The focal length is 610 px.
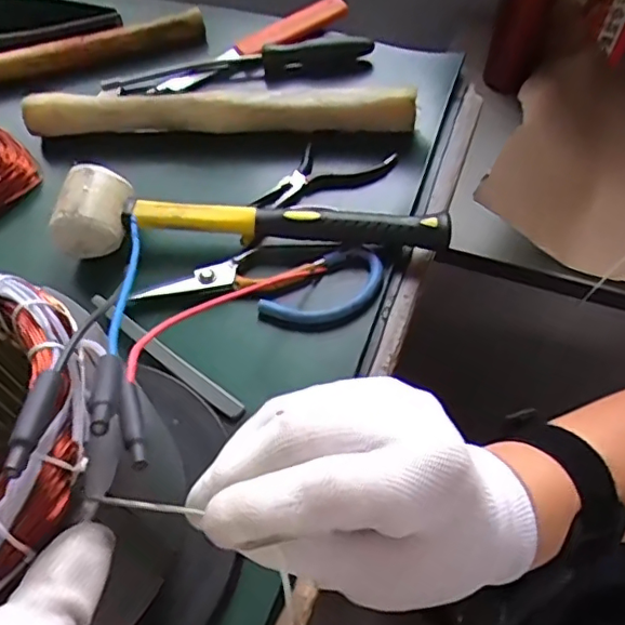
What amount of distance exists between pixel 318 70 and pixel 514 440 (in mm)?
425

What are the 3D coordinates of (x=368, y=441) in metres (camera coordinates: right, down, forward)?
(0.017, 0.040, 0.191)

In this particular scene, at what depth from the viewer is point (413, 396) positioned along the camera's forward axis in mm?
214

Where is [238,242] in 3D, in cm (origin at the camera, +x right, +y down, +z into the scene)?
(-5.6, -5.2, 46.0)

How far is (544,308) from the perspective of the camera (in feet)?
2.23

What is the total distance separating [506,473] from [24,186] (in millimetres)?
447

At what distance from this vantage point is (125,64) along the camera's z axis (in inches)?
23.92

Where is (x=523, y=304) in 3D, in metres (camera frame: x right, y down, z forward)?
(0.238, -0.009, 0.687)

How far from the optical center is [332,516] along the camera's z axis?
0.577 feet

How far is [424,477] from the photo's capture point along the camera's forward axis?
18.0cm

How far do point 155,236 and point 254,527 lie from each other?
1.102ft

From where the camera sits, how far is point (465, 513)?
0.642ft

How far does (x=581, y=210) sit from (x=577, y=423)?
2.749 ft

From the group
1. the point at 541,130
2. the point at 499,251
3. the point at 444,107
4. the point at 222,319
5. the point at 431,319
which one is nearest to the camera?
the point at 222,319

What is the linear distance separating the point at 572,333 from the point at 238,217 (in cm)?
44.0

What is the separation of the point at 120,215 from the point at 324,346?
6.92 inches

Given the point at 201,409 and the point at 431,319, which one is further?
the point at 431,319

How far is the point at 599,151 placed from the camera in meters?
0.88

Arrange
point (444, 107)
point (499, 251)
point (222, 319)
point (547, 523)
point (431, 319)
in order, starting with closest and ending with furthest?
point (547, 523) < point (222, 319) < point (444, 107) < point (499, 251) < point (431, 319)

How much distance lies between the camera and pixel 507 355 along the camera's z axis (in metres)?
0.75

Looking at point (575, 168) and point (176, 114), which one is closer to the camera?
point (176, 114)

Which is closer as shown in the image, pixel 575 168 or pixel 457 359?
pixel 457 359

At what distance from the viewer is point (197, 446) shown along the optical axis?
0.36m
